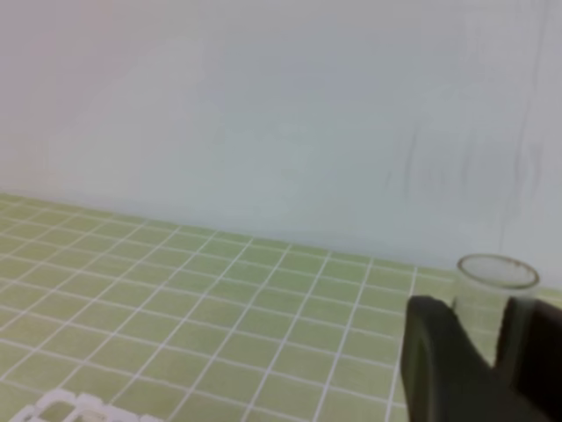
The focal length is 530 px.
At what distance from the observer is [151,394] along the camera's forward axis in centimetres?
40.3

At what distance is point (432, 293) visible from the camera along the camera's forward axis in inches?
21.60

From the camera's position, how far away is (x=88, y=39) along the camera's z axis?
2.027 ft

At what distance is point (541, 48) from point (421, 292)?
253mm

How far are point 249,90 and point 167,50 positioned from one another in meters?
0.103

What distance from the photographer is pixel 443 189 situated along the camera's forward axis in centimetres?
56.7

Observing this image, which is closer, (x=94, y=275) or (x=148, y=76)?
(x=94, y=275)

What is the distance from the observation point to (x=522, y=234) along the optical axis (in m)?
0.558

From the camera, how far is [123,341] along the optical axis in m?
0.459

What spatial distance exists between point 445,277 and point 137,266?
1.095 ft

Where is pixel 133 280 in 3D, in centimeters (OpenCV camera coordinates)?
(-14.2, 5.6, 54.8)

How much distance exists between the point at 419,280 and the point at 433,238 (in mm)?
53

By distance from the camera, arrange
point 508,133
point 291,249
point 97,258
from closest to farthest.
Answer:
point 508,133
point 97,258
point 291,249

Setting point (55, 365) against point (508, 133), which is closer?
point (55, 365)

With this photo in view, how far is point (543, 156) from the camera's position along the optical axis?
521 mm

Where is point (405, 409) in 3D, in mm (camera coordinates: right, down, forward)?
(99, 136, 399)

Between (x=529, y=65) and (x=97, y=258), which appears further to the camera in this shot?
(x=97, y=258)

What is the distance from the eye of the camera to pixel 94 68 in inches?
24.89

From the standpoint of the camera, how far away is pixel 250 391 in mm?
410

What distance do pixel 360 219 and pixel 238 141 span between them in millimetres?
166

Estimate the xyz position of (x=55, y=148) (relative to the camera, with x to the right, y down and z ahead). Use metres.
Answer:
(-0.280, -0.101, 0.699)

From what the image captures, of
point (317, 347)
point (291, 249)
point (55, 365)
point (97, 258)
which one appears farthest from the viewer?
point (291, 249)

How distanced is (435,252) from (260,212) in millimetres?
208
